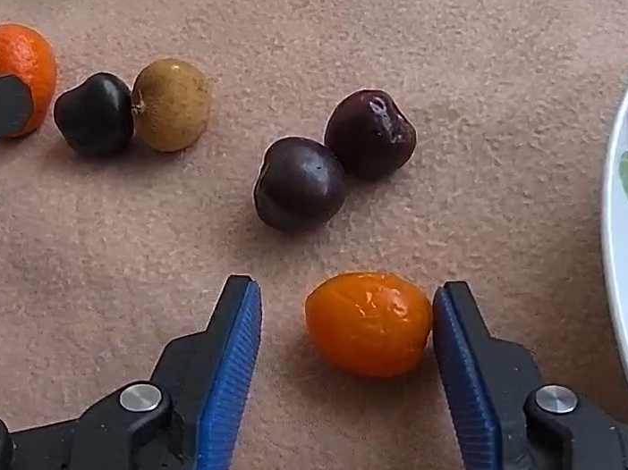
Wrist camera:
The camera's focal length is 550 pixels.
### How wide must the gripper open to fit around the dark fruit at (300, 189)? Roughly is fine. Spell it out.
Two centimetres.

